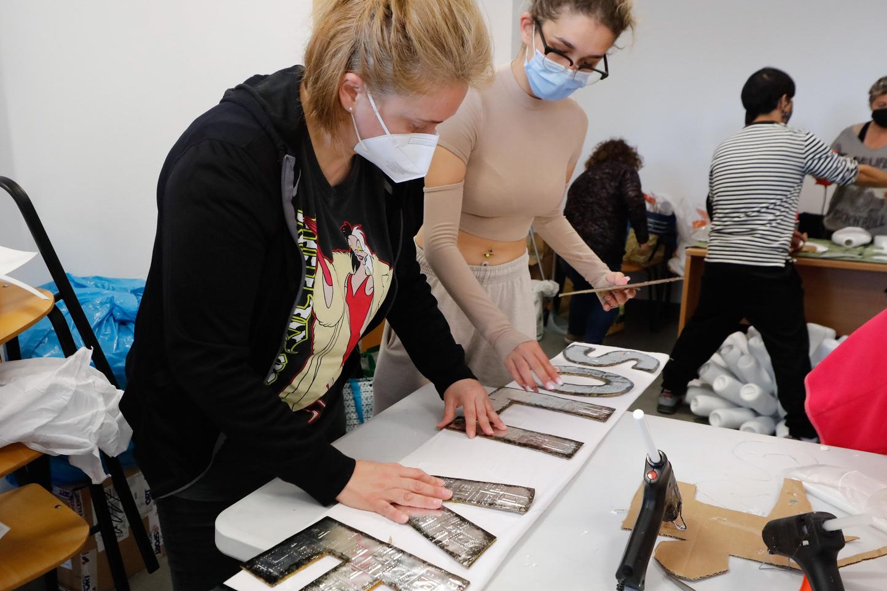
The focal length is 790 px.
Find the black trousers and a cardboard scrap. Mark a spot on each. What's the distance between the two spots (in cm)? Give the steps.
Black trousers: pixel (201, 520), depth ~ 108.8 cm
Cardboard scrap: pixel (737, 533), depth ~ 94.3 cm
Gap across the image ~ 69.4 cm
Depth gap = 108.8 - 94.3 = 14.5 cm
Distance = sqrt(gap across the image**2 + depth gap**2) = sqrt(69.4**2 + 14.5**2) = 70.9 cm
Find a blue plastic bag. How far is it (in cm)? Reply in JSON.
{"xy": [110, 340], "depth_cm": 182.6}
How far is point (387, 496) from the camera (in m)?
0.96
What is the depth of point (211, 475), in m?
1.08
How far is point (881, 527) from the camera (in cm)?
98.8
